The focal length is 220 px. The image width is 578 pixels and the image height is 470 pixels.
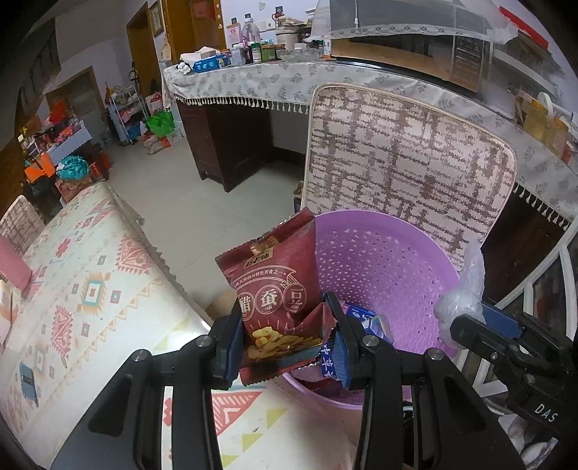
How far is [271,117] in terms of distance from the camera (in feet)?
5.00

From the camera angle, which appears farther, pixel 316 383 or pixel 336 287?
pixel 336 287

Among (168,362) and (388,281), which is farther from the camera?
(388,281)

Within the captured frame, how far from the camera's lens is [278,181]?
1642 millimetres

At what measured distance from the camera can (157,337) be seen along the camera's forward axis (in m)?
0.18

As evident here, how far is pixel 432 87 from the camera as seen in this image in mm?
401

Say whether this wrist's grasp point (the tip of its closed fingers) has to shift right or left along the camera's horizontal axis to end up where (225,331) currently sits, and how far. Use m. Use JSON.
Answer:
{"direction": "left", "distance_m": 0.026}

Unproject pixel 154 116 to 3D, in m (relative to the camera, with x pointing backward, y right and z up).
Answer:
(-2.180, -1.735, 1.612)

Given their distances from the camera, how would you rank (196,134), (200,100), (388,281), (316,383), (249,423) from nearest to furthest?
1. (249,423)
2. (316,383)
3. (388,281)
4. (200,100)
5. (196,134)

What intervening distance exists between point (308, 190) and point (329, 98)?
0.708 ft

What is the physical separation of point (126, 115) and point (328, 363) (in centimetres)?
409.4

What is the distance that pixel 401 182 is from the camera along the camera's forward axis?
357 millimetres

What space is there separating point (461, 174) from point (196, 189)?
1.76 m

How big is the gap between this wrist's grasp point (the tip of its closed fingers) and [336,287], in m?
0.24

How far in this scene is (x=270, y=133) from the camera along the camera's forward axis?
1.62m

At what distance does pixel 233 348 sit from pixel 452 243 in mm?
429

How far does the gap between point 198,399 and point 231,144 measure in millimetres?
1558

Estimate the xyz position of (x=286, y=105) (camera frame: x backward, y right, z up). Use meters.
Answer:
(-0.765, -0.004, 0.537)

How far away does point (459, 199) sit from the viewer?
29.6cm

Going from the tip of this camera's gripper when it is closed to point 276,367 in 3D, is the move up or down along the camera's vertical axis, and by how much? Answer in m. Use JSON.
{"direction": "down", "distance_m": 0.027}

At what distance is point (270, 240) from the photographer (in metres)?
0.11

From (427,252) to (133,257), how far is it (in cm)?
38.1

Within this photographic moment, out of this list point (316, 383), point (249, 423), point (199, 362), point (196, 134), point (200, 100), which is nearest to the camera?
point (199, 362)

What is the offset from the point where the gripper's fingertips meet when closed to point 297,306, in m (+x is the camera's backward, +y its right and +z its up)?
(0.035, 0.004, 0.006)

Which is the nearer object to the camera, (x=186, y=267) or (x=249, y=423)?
(x=249, y=423)

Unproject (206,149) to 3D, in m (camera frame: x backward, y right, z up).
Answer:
(-1.380, -0.567, 0.634)

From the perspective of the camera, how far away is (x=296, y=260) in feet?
0.34
